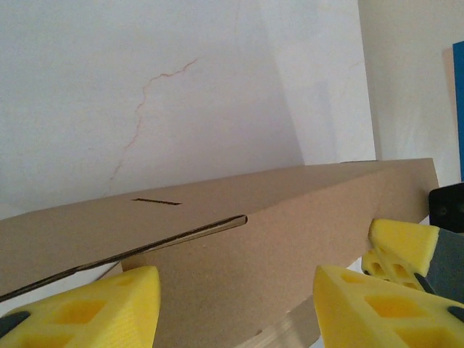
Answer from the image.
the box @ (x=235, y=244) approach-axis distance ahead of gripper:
0.021 metres.
